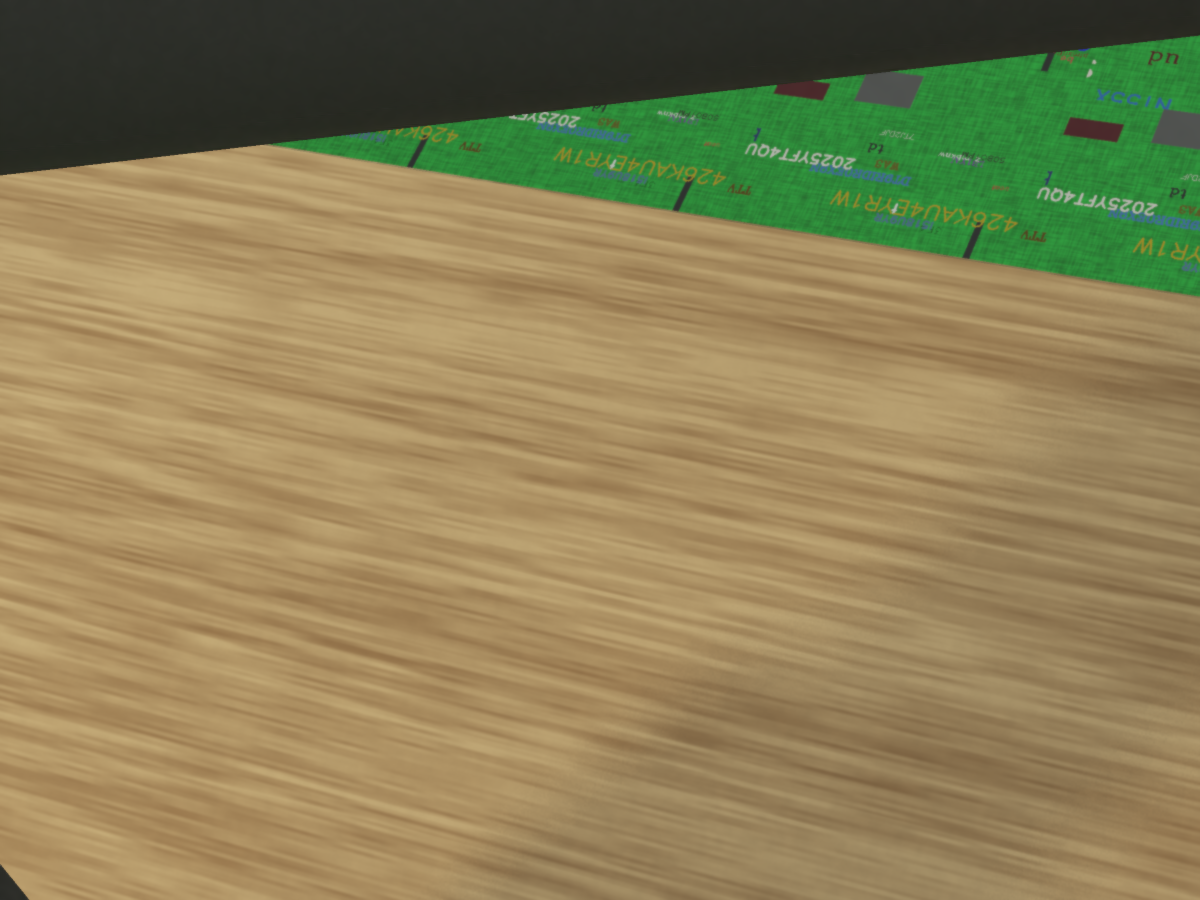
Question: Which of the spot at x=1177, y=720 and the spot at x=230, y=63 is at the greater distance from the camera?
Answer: spot at x=1177, y=720

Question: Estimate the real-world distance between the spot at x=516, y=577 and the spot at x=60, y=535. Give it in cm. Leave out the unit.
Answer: 14.0

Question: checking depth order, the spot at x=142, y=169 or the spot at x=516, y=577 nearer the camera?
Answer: spot at x=516, y=577

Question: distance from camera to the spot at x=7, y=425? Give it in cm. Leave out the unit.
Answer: 86.7

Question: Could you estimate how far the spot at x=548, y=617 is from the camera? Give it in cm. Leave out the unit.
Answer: 77.7

